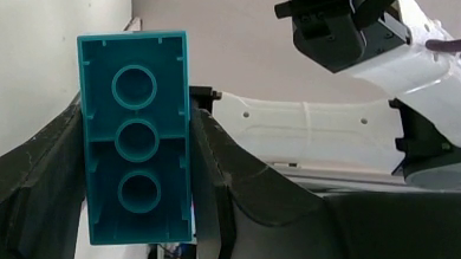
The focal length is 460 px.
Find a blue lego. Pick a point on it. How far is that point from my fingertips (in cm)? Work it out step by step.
Where the fingertips would meet: pixel (145, 116), depth ≈ 14.9 cm
Blue lego: pixel (132, 73), depth ≈ 14.0 cm
Forward = object depth - fingertip depth = 14.0 - 14.9 = -0.9 cm
Right of the fingertips ≈ -0.3 cm
Down from the fingertips ≈ -1.4 cm
Distance = sqrt(forward^2 + right^2 + down^2) = sqrt((-0.9)^2 + (-0.3)^2 + (-1.4)^2) = 1.7 cm
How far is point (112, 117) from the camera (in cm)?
13.9
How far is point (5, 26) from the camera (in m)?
0.329
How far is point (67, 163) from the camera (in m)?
0.115
